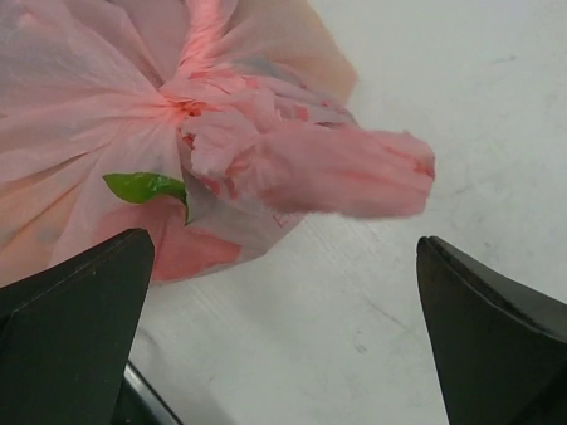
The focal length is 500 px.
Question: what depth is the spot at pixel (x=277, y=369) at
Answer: In camera coordinates, the spot at pixel (x=277, y=369) has a depth of 15.1 in.

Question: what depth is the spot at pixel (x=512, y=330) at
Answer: In camera coordinates, the spot at pixel (x=512, y=330) has a depth of 3.3 in.

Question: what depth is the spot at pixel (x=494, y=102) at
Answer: In camera coordinates, the spot at pixel (x=494, y=102) has a depth of 15.7 in.

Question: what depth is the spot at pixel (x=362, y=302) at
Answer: In camera coordinates, the spot at pixel (x=362, y=302) has a depth of 15.3 in.

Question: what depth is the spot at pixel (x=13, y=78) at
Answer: In camera coordinates, the spot at pixel (x=13, y=78) has a depth of 7.8 in.

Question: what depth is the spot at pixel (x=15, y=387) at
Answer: In camera coordinates, the spot at pixel (x=15, y=387) has a depth of 3.3 in.

